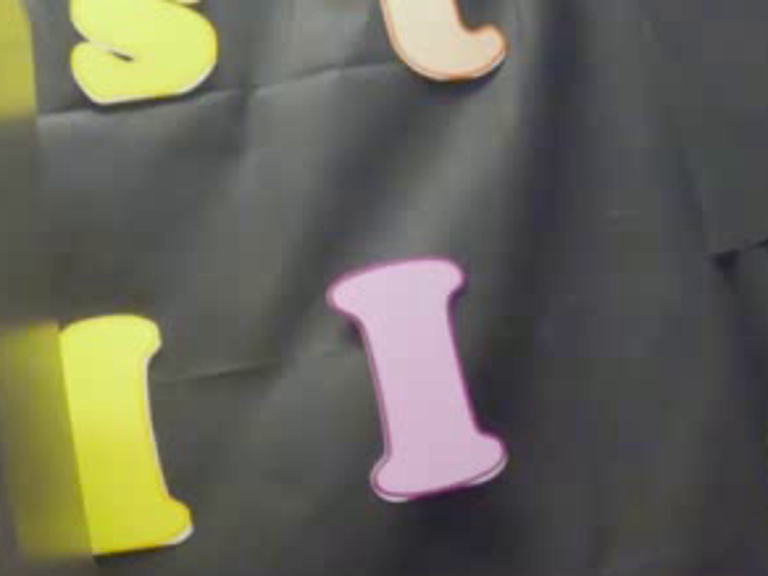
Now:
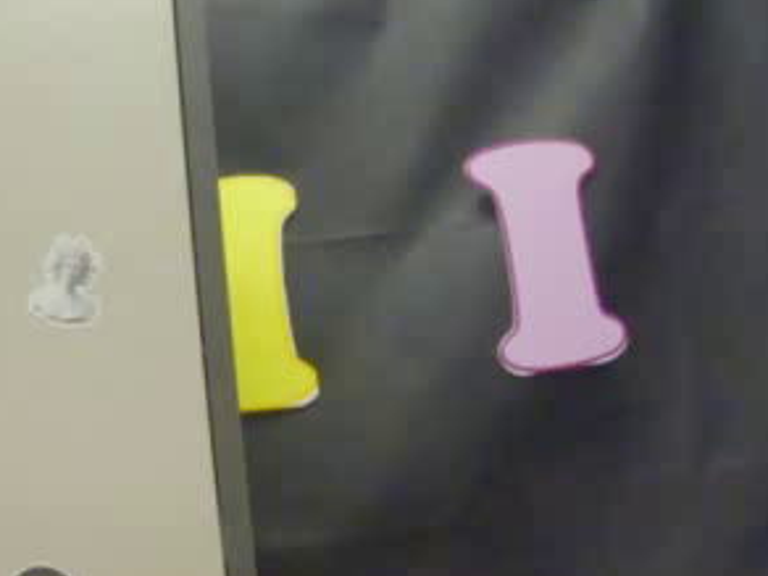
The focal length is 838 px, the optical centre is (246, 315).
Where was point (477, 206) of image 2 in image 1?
[344, 334]
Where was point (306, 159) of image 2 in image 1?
[169, 295]
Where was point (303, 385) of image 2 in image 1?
[176, 523]
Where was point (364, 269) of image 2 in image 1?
[232, 404]
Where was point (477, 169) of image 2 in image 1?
[342, 296]
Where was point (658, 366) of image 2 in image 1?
[541, 479]
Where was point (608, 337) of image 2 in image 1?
[486, 456]
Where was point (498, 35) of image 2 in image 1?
[363, 149]
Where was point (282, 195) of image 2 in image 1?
[146, 335]
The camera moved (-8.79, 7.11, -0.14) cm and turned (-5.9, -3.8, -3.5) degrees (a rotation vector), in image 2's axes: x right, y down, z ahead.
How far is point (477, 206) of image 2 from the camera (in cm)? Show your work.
In image 1: (344, 334)
Lens distortion: too large to triangulate
Estimated depth ≈ 88.8 cm
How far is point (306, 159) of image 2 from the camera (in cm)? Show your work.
In image 1: (169, 295)
Lens distortion: too large to triangulate
Estimated depth ≈ 92.2 cm
